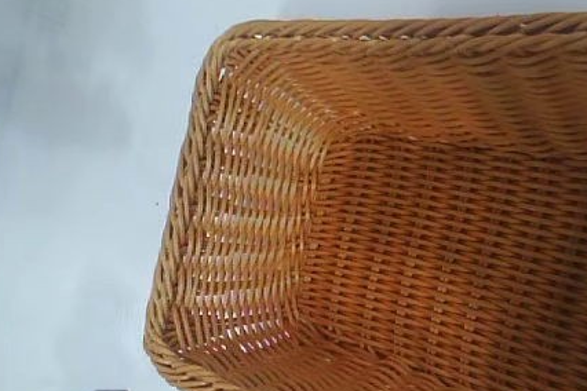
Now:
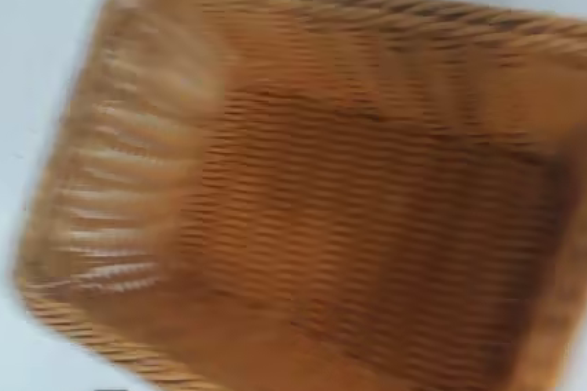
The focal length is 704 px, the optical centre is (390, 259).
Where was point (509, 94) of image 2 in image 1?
out of view
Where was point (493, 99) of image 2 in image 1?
out of view
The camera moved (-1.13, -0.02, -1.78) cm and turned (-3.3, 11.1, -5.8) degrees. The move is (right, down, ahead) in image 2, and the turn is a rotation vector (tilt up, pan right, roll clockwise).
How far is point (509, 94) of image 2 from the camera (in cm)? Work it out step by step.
Same point in image 1: out of view, so can't triangulate
Depth ≈ 28.5 cm
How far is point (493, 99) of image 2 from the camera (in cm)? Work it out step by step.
Same point in image 1: out of view, so can't triangulate
Depth ≈ 29.4 cm
